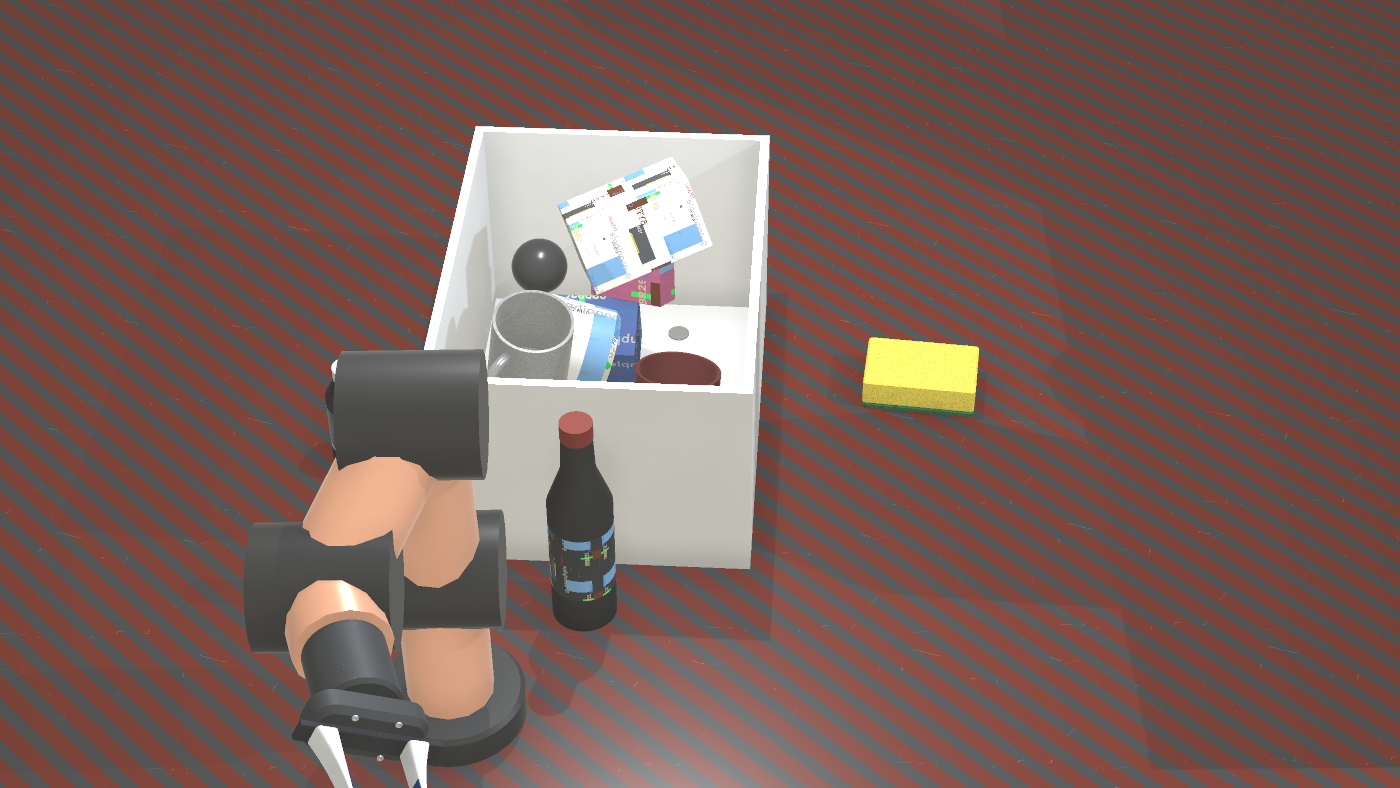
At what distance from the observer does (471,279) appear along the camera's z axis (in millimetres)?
2330

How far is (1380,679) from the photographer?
2.10 m

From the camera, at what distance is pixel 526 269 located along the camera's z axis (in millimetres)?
2351

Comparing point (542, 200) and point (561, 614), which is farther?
point (542, 200)

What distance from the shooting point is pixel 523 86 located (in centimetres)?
283.2

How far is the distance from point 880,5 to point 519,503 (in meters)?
1.07

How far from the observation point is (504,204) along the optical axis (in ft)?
7.98

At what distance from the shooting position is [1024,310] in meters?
2.50

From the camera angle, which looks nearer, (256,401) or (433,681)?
(433,681)

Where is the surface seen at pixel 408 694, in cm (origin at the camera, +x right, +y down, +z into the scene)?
(-25.5, 26.3, 204.2)

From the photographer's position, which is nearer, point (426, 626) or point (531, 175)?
point (426, 626)

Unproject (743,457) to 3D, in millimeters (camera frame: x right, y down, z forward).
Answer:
(39, 58, 2117)

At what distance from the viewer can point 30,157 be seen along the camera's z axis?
2722mm

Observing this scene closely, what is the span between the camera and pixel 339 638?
1.69 m

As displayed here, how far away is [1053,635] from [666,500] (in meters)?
0.38

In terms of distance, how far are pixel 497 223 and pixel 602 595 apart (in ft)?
1.64

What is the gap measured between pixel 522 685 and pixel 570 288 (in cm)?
58.0
